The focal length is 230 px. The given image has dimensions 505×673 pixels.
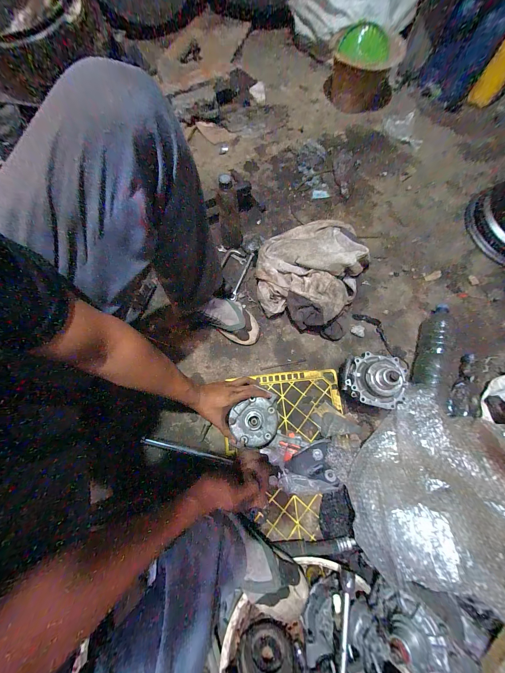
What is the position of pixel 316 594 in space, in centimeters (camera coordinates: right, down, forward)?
(13.8, 55.7, 50.5)

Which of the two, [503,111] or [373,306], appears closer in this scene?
[373,306]

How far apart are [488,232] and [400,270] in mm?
302

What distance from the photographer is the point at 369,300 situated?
2.414 feet

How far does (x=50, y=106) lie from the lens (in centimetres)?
23.2

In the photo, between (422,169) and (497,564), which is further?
(422,169)

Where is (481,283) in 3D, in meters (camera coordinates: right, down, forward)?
(0.719, -0.166, 0.736)

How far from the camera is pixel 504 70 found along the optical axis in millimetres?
861

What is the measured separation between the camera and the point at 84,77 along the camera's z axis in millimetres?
227

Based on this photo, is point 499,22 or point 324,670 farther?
point 499,22

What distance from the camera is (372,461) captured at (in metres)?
0.561

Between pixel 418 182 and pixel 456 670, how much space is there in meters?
1.220

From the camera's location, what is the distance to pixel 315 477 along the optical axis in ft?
1.900

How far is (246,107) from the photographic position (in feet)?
3.041

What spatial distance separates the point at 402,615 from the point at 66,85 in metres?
0.886

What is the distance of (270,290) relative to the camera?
67.0cm

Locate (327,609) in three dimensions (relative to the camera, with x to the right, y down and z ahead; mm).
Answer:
(156, 573, 491)

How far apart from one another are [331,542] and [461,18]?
1671 millimetres

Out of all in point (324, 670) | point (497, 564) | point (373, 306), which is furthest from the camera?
point (373, 306)

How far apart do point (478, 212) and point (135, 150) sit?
1.025 meters

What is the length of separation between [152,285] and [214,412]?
0.291 metres

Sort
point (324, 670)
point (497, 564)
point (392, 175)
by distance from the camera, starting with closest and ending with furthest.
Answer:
point (497, 564), point (324, 670), point (392, 175)

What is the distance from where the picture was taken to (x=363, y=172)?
2.765ft
